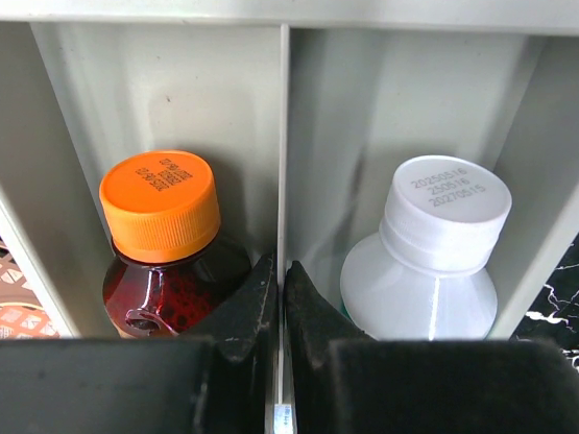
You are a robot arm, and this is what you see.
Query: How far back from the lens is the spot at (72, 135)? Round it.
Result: 14 centimetres
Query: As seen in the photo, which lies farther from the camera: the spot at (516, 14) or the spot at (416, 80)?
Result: the spot at (416, 80)
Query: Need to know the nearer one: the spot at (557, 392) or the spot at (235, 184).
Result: the spot at (557, 392)
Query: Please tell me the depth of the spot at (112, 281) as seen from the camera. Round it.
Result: 13 centimetres
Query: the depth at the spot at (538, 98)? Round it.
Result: 13 centimetres
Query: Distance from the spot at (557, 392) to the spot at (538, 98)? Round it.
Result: 13 centimetres
